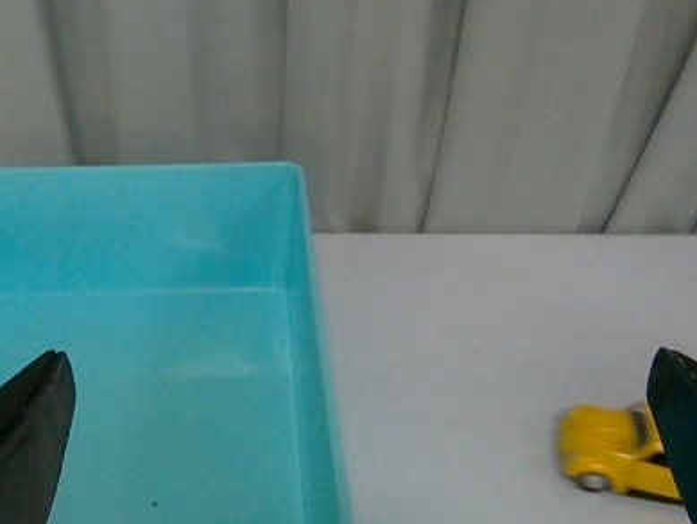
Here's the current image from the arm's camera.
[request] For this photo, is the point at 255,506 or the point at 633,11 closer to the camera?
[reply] The point at 255,506.
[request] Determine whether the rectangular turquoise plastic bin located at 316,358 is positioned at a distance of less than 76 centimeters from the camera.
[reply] Yes.
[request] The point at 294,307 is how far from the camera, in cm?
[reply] Roughly 45.4 centimeters.
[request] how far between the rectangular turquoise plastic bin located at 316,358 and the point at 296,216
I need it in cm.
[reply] Roughly 14.5 centimeters.
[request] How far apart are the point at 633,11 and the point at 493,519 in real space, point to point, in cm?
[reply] Roughly 33.2 centimeters.
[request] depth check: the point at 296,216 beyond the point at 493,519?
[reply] Yes.
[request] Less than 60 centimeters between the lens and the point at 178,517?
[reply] Yes.
